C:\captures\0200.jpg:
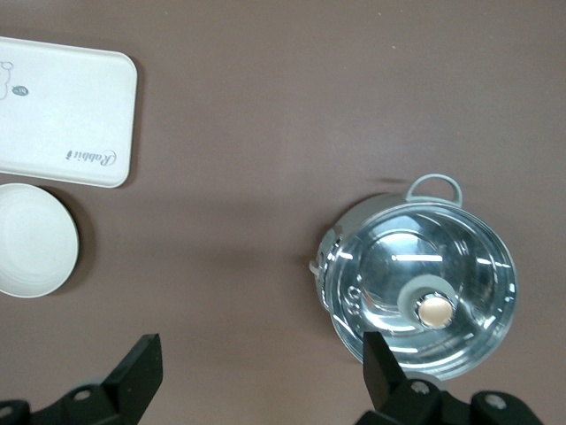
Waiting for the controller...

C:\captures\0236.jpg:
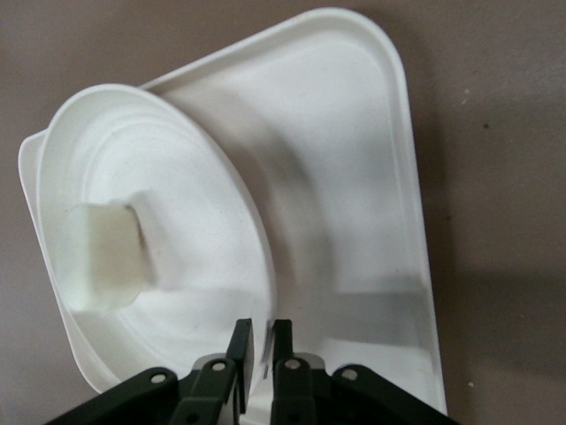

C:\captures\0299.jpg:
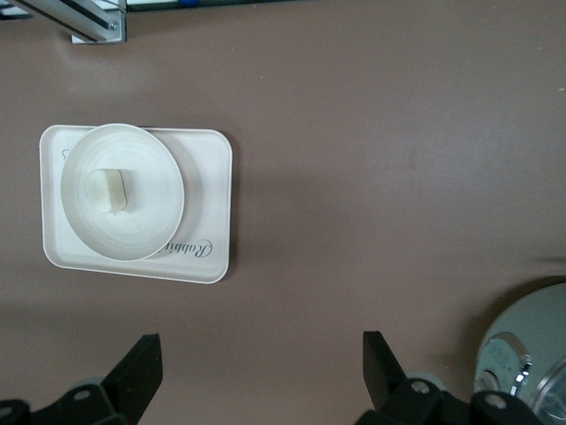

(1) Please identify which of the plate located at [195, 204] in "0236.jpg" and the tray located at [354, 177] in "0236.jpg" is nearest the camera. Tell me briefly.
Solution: The tray is nearer.
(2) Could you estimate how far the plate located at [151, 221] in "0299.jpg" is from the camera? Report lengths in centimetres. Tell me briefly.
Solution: Somewhere near 51.2 centimeters.
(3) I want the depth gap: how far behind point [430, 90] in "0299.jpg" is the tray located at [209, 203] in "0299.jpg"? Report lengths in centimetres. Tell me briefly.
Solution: It's 6.6 centimeters farther away.
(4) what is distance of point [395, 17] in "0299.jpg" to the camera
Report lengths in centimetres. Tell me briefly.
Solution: It's roughly 42.4 centimeters from the lens.
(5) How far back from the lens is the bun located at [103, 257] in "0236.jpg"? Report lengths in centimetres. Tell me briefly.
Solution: Roughly 19.2 centimeters from the viewpoint.
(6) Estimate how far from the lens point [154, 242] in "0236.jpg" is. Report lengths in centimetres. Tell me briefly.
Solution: About 20.4 centimeters.
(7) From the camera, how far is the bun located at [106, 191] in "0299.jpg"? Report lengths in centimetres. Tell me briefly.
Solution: Maybe 50.1 centimeters.
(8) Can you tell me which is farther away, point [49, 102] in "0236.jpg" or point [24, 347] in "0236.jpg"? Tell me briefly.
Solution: It would be point [24, 347] in "0236.jpg".
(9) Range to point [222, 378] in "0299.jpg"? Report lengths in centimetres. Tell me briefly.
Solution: The camera is 52.6 centimeters from point [222, 378] in "0299.jpg".
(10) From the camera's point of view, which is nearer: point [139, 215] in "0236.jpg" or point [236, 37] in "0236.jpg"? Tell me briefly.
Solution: Point [236, 37] in "0236.jpg", I think.
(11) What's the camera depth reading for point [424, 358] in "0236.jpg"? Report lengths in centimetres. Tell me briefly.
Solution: Close to 14.9 centimeters.
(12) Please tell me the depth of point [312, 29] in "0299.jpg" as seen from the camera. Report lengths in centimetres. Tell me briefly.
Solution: About 44.3 centimeters.
